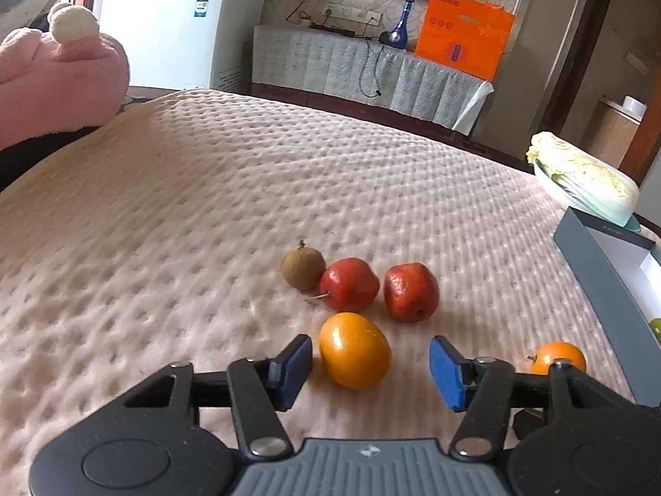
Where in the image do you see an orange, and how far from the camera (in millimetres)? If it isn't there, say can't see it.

(355, 350), 151 millimeters

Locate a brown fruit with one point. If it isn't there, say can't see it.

(303, 267)

